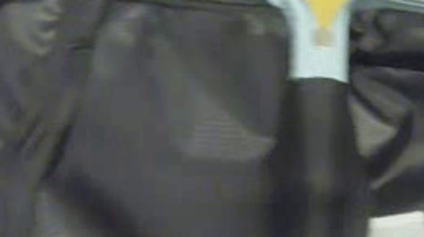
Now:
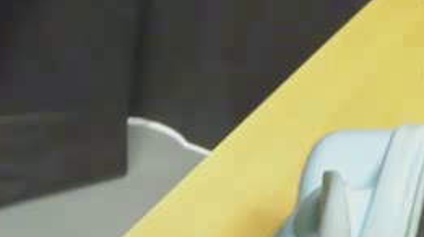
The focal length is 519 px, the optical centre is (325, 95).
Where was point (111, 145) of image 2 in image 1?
hidden
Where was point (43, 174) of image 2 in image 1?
out of view
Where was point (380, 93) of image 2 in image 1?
out of view
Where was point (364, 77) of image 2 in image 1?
out of view
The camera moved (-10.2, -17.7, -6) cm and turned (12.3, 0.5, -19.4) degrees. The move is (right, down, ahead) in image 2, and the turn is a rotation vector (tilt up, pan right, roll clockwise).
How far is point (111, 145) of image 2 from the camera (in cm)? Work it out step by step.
In image 1: hidden, so can't triangulate
Depth by eye ≈ 104.0 cm
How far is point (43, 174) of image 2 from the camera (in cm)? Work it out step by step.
In image 1: out of view, so can't triangulate
Depth by eye ≈ 96.5 cm
